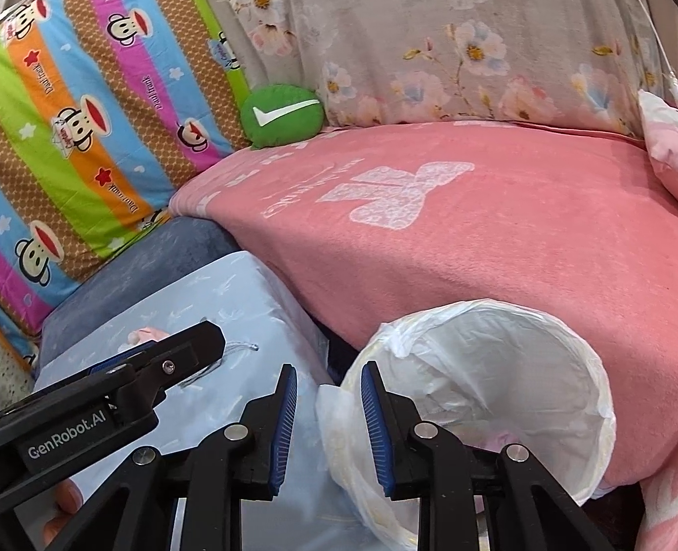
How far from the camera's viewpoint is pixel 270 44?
0.975 meters

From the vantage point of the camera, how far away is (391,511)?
16.4 cm

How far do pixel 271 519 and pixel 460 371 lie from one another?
0.875 feet

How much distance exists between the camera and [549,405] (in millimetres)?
264

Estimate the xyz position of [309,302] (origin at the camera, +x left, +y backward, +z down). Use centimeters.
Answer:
(6.0, -61.2, 5.3)

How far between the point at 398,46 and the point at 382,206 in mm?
688

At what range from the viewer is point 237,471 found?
0.209 ft

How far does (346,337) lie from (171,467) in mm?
507

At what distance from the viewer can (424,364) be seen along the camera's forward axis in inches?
12.60

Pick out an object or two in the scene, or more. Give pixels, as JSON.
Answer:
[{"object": "striped monkey-print pillow", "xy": [69, 132]}]

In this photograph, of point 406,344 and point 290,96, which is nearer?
point 406,344

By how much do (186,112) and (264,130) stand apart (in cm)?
33.6

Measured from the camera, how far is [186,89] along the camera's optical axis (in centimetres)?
92.5

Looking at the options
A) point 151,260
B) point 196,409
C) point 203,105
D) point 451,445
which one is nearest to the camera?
point 451,445

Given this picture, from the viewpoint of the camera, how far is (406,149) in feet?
2.223

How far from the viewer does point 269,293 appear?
45.3 centimetres

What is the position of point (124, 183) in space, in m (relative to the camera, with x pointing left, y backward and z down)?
(0.756, -0.862, -0.347)

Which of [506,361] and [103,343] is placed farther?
[103,343]
